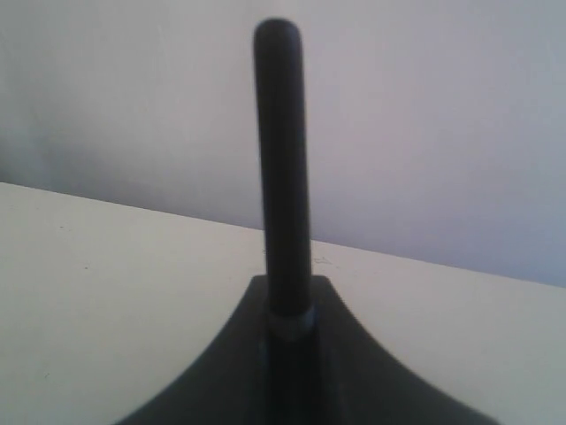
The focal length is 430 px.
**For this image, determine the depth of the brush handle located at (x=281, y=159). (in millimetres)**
84

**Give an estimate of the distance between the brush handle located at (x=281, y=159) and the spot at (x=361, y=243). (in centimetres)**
55.4

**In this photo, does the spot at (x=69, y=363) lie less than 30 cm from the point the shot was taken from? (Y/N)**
N

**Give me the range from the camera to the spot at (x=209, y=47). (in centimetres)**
57.5

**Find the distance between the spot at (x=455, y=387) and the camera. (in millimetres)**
358

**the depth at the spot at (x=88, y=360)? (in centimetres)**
42.8

